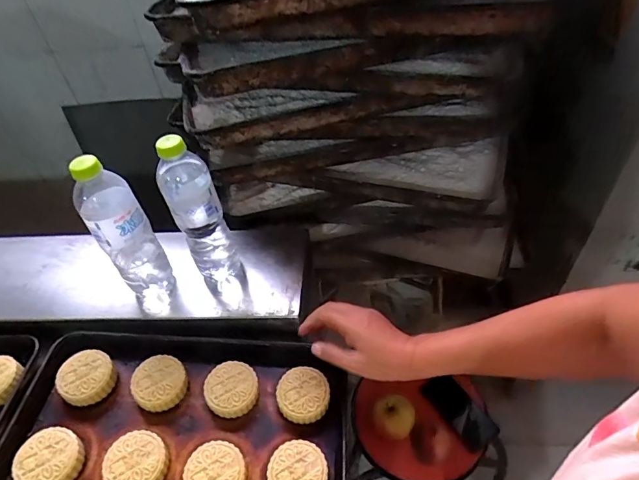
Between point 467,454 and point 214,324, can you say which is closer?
point 214,324

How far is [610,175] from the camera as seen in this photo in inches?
32.13

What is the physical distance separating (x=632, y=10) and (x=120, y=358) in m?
1.065

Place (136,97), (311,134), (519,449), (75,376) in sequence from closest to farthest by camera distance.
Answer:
(75,376) → (311,134) → (136,97) → (519,449)

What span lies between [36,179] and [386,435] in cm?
129.8

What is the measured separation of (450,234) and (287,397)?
20.16 inches

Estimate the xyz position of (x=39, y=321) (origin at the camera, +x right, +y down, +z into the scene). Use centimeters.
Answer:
(-40.8, 11.9, 63.2)

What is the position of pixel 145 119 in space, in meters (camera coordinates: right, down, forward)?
(-0.495, -0.344, 1.235)

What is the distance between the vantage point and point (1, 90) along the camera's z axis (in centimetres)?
117.1

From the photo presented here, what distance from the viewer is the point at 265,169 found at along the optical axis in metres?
0.742

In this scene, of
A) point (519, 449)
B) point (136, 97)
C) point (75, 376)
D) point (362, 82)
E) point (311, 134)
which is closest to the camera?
point (75, 376)

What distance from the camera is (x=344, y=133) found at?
74.2cm

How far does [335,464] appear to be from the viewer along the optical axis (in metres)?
0.496

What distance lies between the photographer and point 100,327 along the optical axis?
1.972 feet

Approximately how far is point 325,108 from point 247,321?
1.125 feet

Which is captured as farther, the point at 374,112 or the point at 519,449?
the point at 519,449

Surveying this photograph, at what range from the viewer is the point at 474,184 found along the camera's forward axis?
755mm

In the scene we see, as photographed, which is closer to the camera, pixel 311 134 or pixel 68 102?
pixel 311 134

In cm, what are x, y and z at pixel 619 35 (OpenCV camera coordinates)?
(55.6, -37.9, 80.5)

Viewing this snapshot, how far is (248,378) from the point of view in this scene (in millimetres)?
558

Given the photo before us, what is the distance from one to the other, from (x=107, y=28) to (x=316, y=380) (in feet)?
3.288

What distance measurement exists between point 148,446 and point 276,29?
546 mm

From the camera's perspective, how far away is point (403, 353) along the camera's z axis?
0.484m
